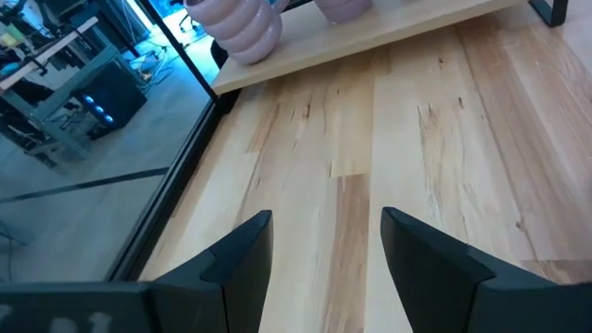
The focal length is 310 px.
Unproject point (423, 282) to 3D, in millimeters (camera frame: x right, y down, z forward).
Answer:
(32, 29, 77)

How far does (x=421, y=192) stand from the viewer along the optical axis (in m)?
0.23

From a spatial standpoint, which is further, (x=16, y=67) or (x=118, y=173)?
(x=16, y=67)

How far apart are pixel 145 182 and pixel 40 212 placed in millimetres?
1162

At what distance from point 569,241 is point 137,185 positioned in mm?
2323

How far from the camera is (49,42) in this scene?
2.84 meters

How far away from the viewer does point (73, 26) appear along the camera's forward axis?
2.96 m

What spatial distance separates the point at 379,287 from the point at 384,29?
0.887 ft

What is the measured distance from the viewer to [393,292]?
0.637 feet

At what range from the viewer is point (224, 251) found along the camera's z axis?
0.07 metres

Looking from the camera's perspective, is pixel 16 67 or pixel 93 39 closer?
pixel 16 67

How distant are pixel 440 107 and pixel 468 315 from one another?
0.26 meters

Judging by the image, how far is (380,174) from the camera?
264 mm

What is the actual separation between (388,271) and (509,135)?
14.4 centimetres

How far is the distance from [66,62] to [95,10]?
65.3cm

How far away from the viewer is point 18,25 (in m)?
2.83

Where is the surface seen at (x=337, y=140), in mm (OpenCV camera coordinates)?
(42, -27, 317)

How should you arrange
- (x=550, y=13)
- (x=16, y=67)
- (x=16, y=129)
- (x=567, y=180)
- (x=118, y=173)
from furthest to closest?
(x=16, y=129), (x=16, y=67), (x=118, y=173), (x=550, y=13), (x=567, y=180)

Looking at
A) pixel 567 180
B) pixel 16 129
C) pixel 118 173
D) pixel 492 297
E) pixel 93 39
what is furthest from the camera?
pixel 93 39

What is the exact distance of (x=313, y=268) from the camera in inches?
9.05

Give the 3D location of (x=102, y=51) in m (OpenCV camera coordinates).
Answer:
(-1.957, -1.162, 3.088)

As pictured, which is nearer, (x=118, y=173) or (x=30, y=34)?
(x=118, y=173)

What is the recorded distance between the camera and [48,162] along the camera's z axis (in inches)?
126.64
